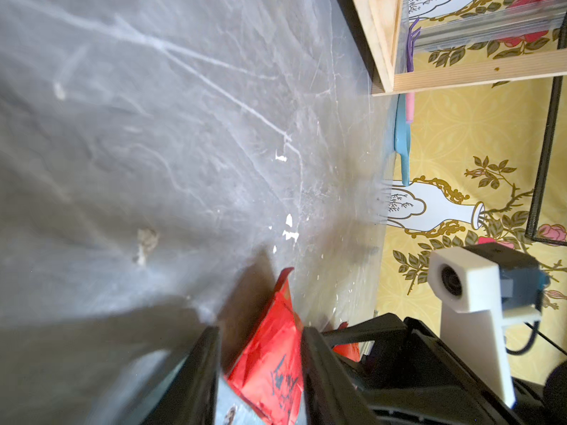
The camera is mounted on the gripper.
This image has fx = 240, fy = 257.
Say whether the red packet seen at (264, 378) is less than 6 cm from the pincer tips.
yes
